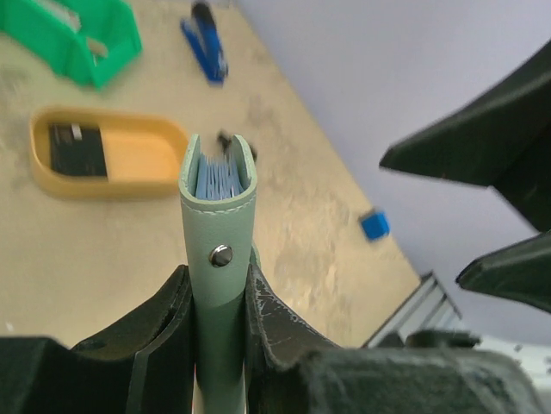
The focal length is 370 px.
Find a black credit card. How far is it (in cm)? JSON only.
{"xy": [77, 148], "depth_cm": 42.0}
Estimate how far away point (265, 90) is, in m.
0.728
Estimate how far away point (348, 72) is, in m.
0.719
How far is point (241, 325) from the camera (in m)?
0.084
